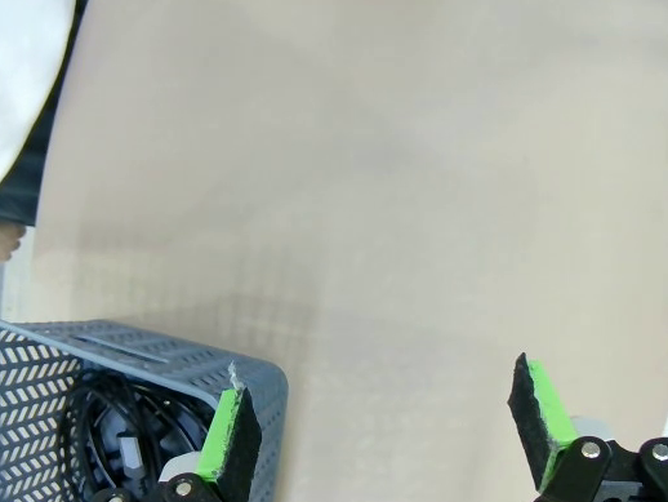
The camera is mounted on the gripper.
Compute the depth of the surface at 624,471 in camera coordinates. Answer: 0.08 metres.
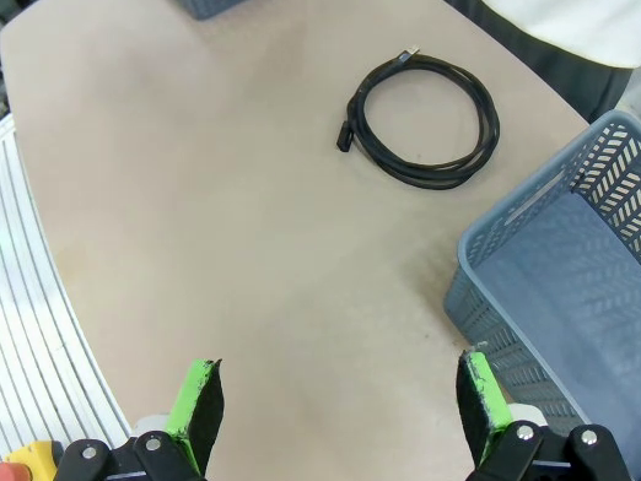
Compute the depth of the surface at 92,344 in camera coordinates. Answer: 0.40 metres.
